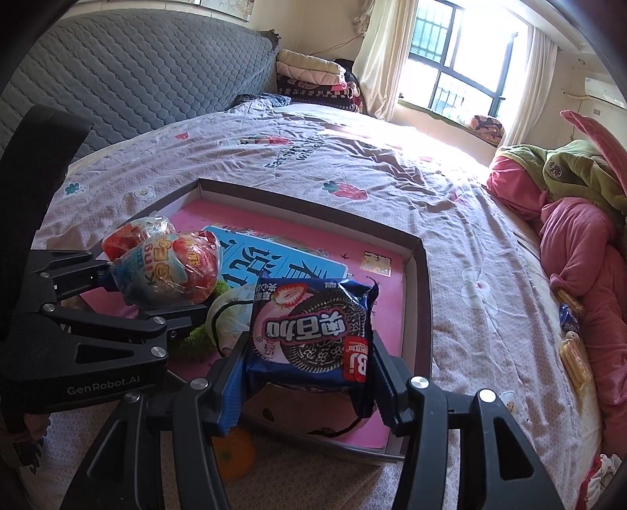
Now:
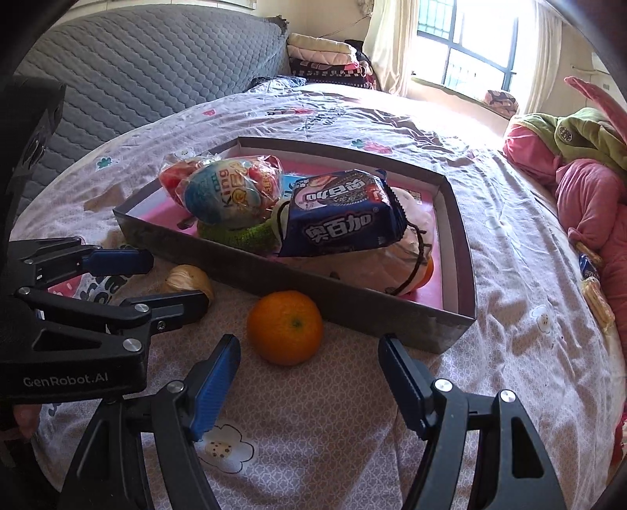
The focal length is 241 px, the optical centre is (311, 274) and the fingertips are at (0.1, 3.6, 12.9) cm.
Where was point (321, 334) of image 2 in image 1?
[255, 452]
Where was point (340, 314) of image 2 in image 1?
[273, 438]
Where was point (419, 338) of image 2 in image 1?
[360, 462]
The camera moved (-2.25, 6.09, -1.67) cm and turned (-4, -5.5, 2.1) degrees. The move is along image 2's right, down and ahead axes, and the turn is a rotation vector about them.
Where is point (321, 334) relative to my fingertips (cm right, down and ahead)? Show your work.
In image 1: (255, 452)
Lens distortion: too large to triangulate
Estimated depth ≈ 12.2 cm
Right of the camera = (x − centre x) × depth / focal length = (321 − 311) × 12.2 / 241 = 0.5 cm
Down from the camera = (y − centre y) × depth / focal length = (334 − 274) × 12.2 / 241 = 3.0 cm
Offset = (right, down, depth) − fingertips = (0.5, 3.0, 12.2) − (0.1, 3.6, 12.9) = (0.4, -0.6, -0.7) cm
Between the fingers? yes
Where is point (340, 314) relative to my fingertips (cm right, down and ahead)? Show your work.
In image 1: (273, 438)
Lens distortion: too large to triangulate
Estimated depth ≈ 13.5 cm
Right of the camera = (x − centre x) × depth / focal length = (340 − 311) × 13.5 / 241 = 1.6 cm
Down from the camera = (y − centre y) × depth / focal length = (314 − 274) × 13.5 / 241 = 2.2 cm
Offset = (right, down, depth) − fingertips = (1.6, 2.2, 13.5) − (0.1, 3.6, 12.9) = (1.5, -1.4, 0.6) cm
Between the fingers? maybe
